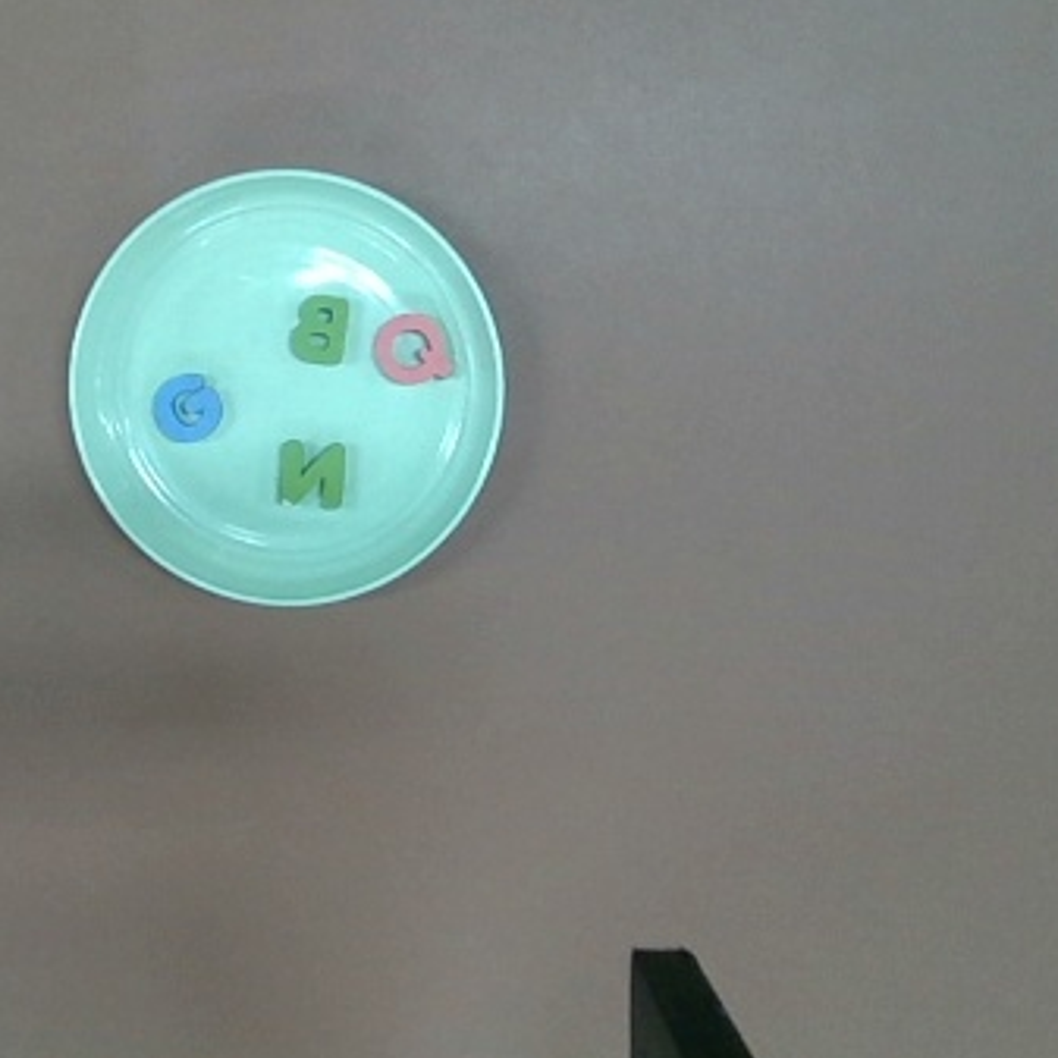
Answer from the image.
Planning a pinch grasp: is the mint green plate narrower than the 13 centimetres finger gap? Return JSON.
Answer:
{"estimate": false}
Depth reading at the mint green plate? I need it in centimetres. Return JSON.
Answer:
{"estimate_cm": 57}
